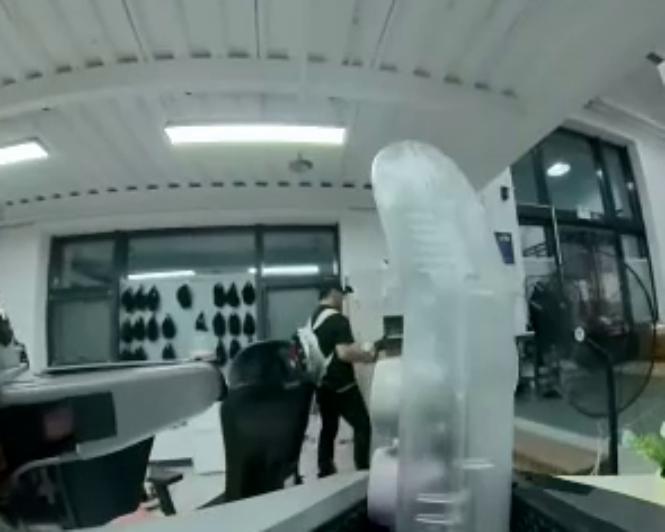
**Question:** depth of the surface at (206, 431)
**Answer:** about 121.3 in

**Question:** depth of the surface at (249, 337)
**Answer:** about 153.2 in

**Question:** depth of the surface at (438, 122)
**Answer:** about 106.9 in

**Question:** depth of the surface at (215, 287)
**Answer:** about 157.8 in

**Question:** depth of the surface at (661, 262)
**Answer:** about 167.3 in

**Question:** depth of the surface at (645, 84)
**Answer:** about 155.1 in

